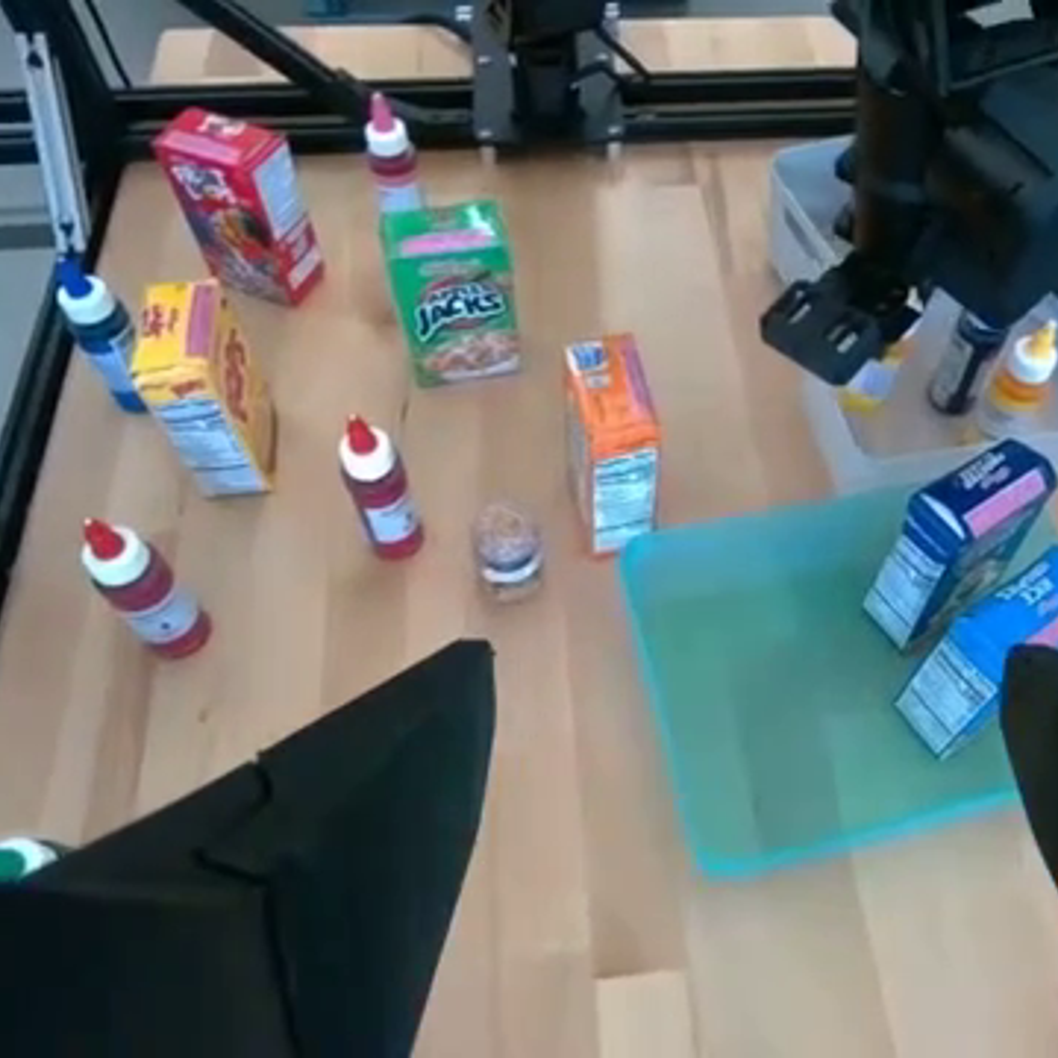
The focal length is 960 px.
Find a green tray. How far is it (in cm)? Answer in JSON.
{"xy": [806, 774], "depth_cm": 53.4}
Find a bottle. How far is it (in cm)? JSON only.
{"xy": [133, 577], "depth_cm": 48.3}
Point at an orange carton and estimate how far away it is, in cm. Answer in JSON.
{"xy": [609, 401], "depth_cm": 51.1}
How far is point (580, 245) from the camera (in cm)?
75.6
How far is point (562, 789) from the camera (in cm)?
52.2
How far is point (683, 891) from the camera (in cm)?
49.6
